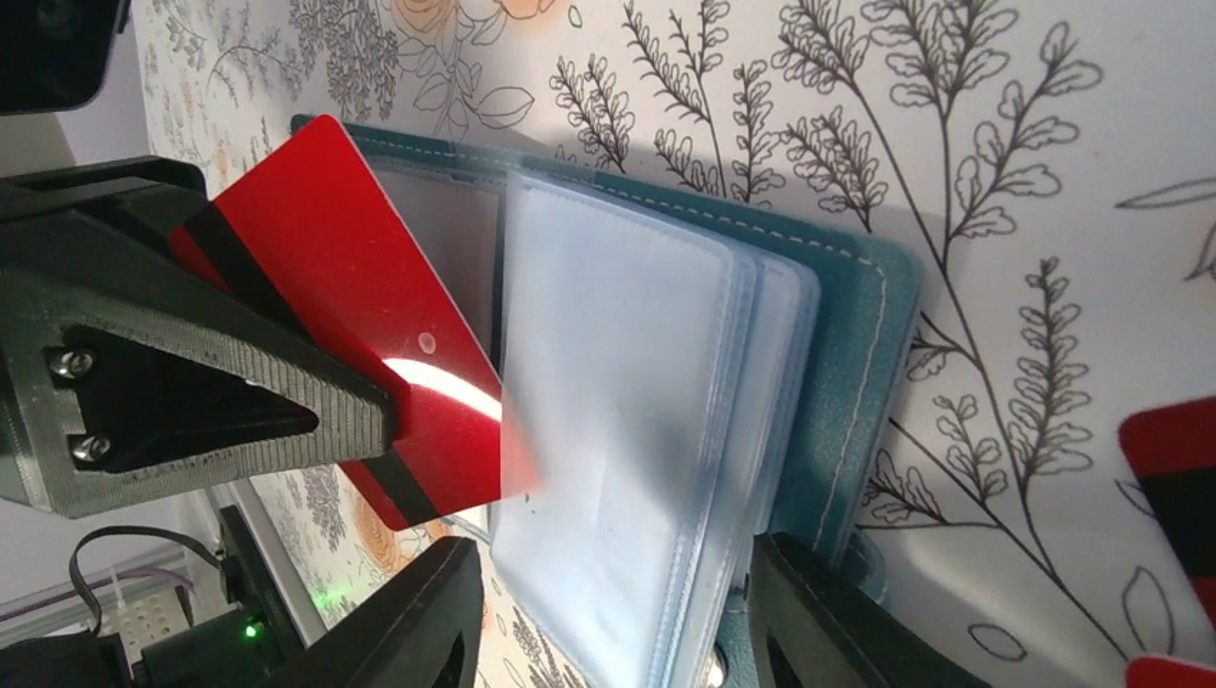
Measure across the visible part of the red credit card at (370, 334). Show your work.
Actual span ≈ 8.5 cm
Endpoints: (247, 175), (497, 498)
Span in the image = √((497 − 247)² + (498 − 175)²) = 408 px
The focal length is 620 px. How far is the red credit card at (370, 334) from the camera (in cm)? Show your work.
Distance = focal length × actual span / span in the image = 620 × 8.5 / 408 = 12.9 cm
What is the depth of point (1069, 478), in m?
0.07
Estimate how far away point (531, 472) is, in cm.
12.7
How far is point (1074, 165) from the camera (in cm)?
6.4
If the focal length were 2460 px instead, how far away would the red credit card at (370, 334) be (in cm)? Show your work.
Distance = focal length × actual span / span in the image = 2460 × 8.5 / 408 = 51.2 cm
